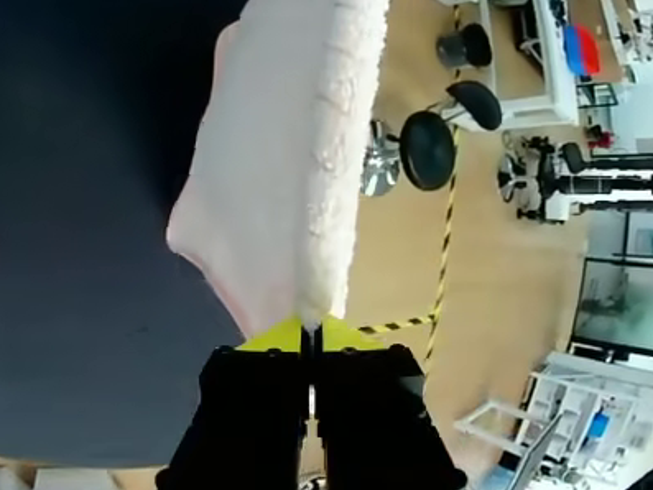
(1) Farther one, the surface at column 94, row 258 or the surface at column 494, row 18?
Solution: the surface at column 494, row 18
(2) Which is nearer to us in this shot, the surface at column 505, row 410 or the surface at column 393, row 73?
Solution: the surface at column 393, row 73
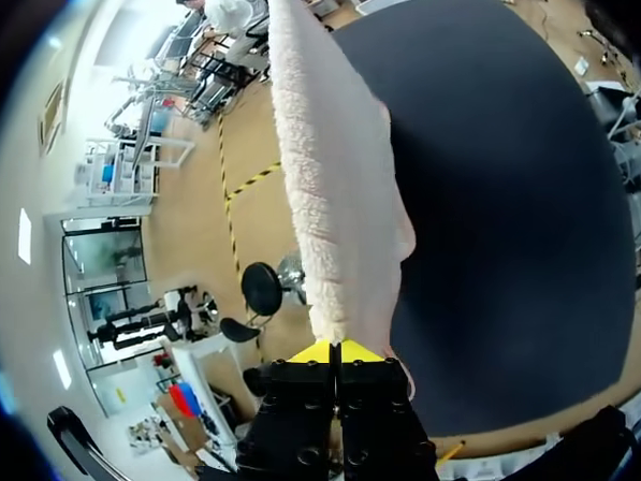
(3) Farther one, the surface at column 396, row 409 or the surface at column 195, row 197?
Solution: the surface at column 195, row 197
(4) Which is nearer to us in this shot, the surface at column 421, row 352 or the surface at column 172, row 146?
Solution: the surface at column 421, row 352
